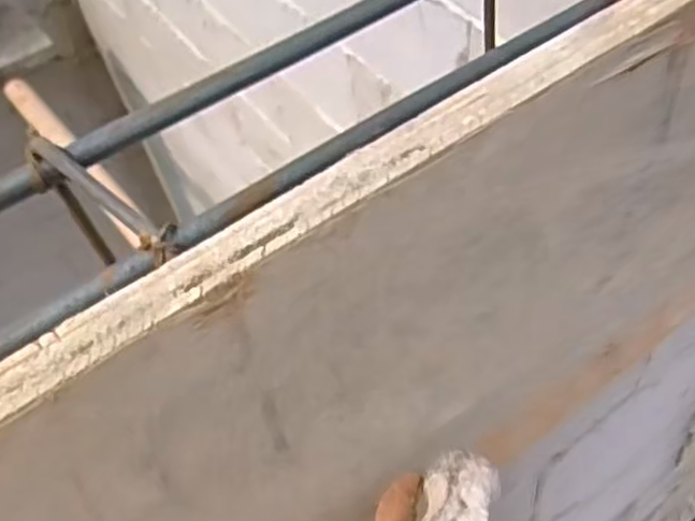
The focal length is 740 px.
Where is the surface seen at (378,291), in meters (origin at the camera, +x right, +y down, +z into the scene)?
(0.010, 0.010, 0.218)

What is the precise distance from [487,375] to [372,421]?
6.1 cm

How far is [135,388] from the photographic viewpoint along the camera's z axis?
0.178 meters

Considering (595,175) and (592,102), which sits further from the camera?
(595,175)

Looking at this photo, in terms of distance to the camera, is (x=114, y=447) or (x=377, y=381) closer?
(x=114, y=447)

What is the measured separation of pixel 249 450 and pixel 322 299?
0.187 feet

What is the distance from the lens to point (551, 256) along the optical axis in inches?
10.43

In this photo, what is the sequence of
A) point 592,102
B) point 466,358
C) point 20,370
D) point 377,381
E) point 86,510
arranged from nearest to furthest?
point 20,370 → point 86,510 → point 592,102 → point 377,381 → point 466,358

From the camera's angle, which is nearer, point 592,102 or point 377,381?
point 592,102

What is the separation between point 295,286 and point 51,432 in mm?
65

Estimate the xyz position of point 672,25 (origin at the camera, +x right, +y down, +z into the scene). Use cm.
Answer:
(9.5, -6.7, 21.7)

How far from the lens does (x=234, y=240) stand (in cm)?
18.0

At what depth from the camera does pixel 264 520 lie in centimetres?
25.7

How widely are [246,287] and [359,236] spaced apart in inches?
1.29

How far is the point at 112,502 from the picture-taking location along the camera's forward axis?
0.198 m

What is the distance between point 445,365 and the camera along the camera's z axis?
0.884 feet

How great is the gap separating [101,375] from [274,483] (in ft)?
0.314

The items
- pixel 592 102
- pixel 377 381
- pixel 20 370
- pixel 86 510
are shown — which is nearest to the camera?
pixel 20 370

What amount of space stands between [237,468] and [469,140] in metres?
0.119

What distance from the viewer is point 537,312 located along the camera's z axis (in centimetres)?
29.0

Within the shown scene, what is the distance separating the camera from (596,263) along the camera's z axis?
29.6 cm

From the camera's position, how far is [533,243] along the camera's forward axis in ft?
0.830

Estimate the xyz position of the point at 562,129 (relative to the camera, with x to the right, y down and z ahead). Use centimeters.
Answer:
(6.4, -3.8, 22.0)
